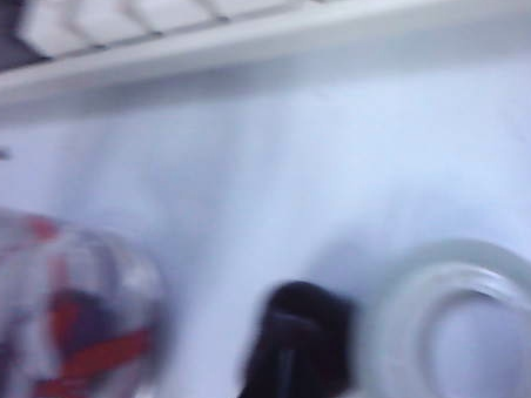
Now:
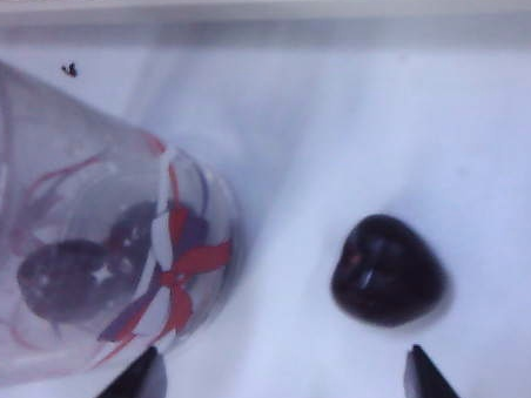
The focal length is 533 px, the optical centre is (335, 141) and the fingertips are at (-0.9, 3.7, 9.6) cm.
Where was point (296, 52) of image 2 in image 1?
[214, 103]
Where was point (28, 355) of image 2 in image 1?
out of view
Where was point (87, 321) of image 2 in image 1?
out of view
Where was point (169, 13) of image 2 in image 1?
[73, 82]
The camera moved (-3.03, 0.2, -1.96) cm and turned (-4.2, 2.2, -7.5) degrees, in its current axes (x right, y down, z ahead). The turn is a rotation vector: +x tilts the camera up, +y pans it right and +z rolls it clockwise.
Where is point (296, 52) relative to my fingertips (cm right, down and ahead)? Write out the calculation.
Match in image 1: (214, 103)
Lens distortion: small
With the camera's turn undone = (214, 103) rotated by (4.2, -2.2, 7.5) degrees = (200, 46)
Parallax in x = 200 - 296 = -96 px
Pixels from centre = 200 - 335 = -135 px
Depth = (focal length × move right - pixels from centre × move ahead) / parallax = (533 × (-3.03) - (-135) × (-1.96)) / (-96) = (-1614.99 - 264.6) / (-96) = -1879.59 / (-96) = 19.6 cm
Right of the camera = (x - centre x) × depth / focal length = (296 - 335) × 19.6 / 533 = -1.4 cm
Down from the camera = (y - centre y) × depth / focal length = (52 - 141) × 19.6 / 533 = -3.3 cm
Offset = (right, down, depth) - fingertips = (-1.4, -3.3, 19.6) - (-0.9, 3.7, 9.6) = (-0.5, -7.0, 10.0) cm
Would the fingertips close on that exact spot? no
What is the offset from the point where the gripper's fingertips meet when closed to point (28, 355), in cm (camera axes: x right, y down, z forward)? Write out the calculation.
Match in image 1: out of view, so can't triangulate
Depth ≈ 11.2 cm
Right of the camera = (x - centre x) × depth / focal length = (28 - 335) × 11.2 / 533 = -6.5 cm
Down from the camera = (y - centre y) × depth / focal length = (355 - 141) × 11.2 / 533 = 4.5 cm
Offset = (right, down, depth) - fingertips = (-6.5, 4.5, 11.2) - (-0.9, 3.7, 9.6) = (-5.6, 0.8, 1.6) cm
Would the fingertips close on that exact spot? no
